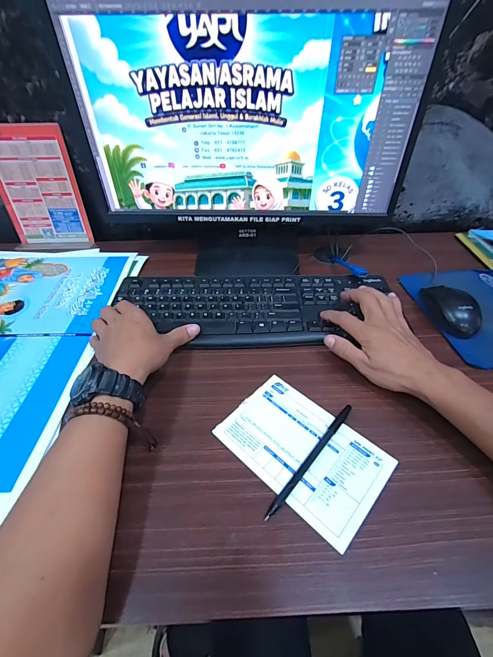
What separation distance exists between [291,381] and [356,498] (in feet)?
0.468

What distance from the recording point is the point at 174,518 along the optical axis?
0.284 meters

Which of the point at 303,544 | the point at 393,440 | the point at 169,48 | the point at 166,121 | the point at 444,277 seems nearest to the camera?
the point at 303,544

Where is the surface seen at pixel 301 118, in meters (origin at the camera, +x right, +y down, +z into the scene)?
(0.079, -0.302, 0.450)

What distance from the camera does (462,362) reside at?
41.6 cm

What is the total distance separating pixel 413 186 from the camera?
64.7cm

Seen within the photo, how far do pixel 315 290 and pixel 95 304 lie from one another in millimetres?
355

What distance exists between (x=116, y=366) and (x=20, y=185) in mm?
521

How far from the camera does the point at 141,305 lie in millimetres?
474

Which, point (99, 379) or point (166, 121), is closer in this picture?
point (99, 379)

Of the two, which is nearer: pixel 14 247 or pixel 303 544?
pixel 303 544

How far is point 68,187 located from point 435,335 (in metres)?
0.695

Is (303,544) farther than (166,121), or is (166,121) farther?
(166,121)

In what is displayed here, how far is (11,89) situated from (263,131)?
425 millimetres

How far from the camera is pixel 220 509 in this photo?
11.46 inches

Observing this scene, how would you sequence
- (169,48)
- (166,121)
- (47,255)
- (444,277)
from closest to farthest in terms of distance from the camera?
(169,48), (166,121), (444,277), (47,255)

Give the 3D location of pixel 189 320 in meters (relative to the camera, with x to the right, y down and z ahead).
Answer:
(-0.083, -0.012, 0.454)

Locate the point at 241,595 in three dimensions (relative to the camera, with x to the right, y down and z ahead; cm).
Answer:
(-0.4, 21.2, 24.8)

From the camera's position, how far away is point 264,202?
531mm

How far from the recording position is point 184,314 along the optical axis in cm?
46.2

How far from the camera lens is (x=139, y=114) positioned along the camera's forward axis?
452 mm

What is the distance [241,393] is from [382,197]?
0.401 m

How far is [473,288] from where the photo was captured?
52.8 centimetres
